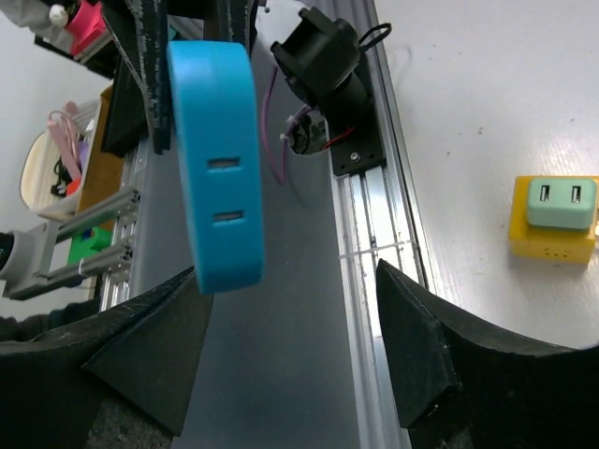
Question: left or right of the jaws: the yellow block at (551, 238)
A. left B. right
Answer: B

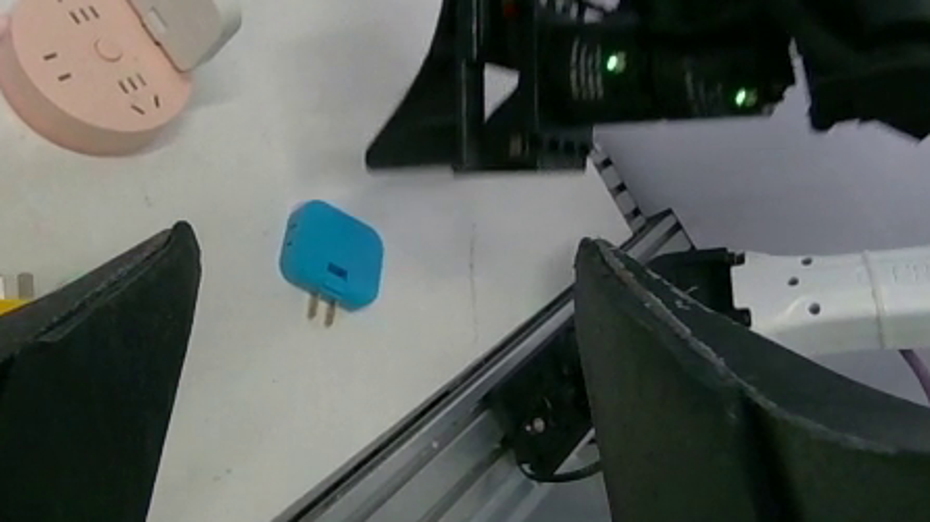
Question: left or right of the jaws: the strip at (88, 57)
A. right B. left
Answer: B

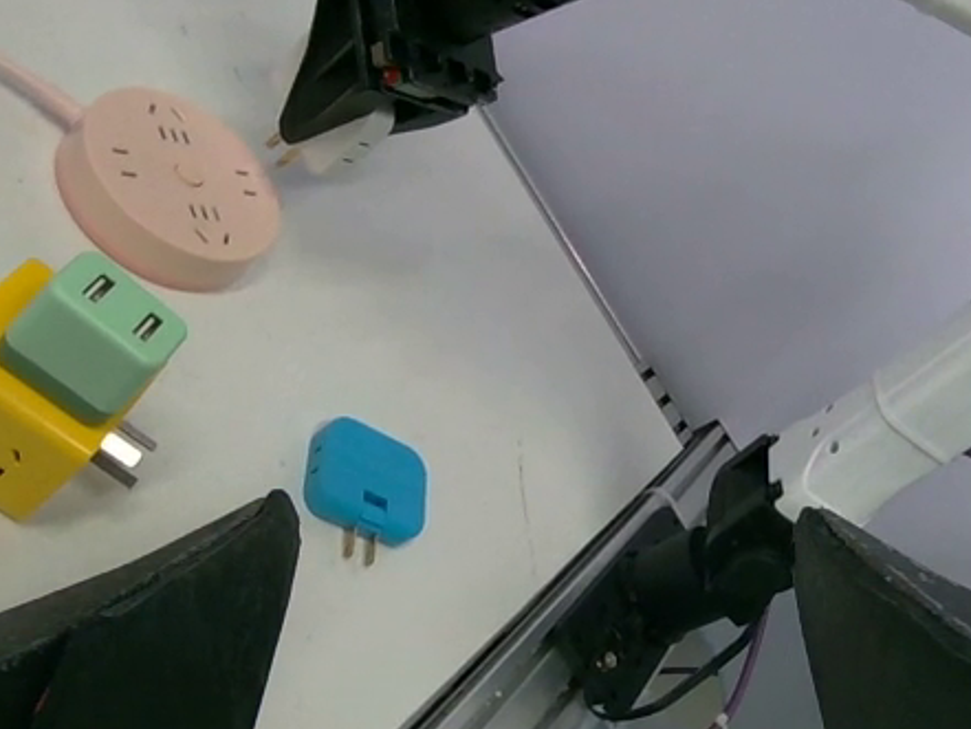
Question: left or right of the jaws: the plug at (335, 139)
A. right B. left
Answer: B

